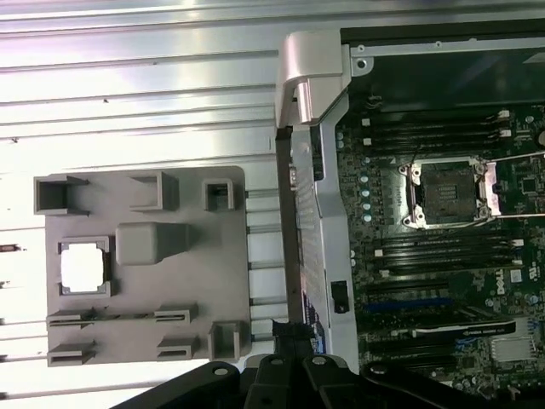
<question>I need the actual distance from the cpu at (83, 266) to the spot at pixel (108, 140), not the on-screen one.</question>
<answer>14 cm</answer>
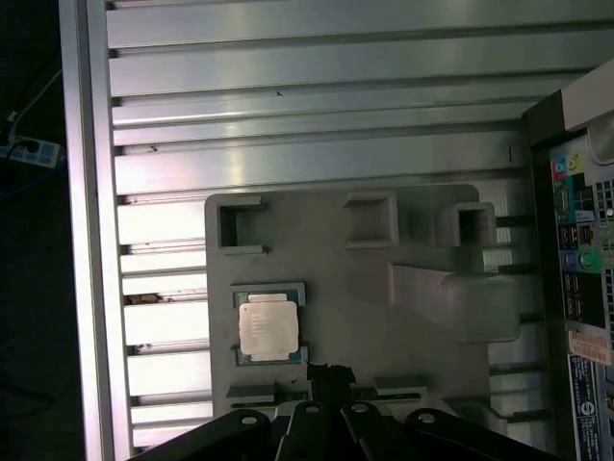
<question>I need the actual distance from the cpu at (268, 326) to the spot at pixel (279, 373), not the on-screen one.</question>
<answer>4 cm</answer>
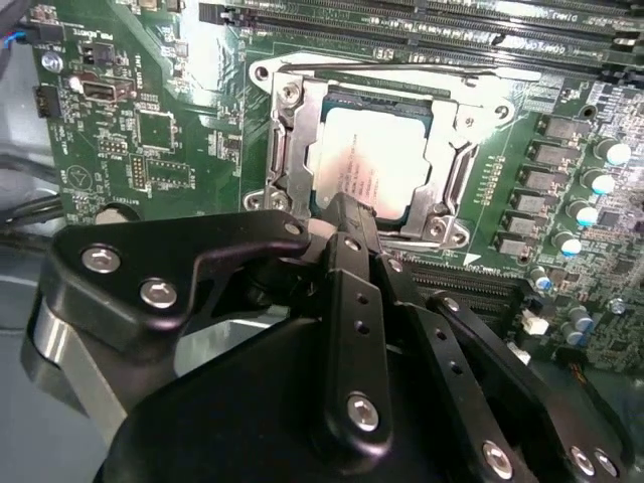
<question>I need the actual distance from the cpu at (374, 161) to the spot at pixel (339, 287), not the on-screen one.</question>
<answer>8 cm</answer>
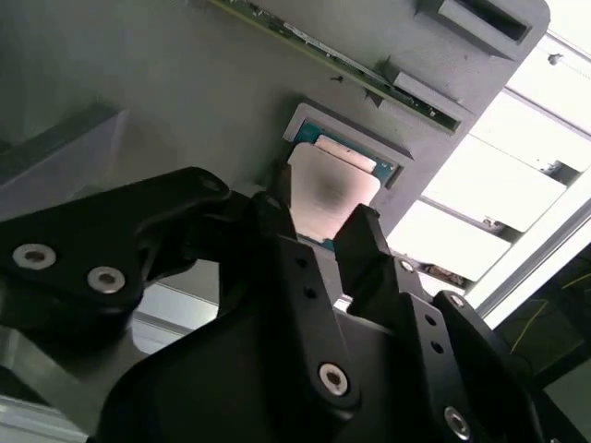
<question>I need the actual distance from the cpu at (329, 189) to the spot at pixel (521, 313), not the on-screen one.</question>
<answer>145 cm</answer>
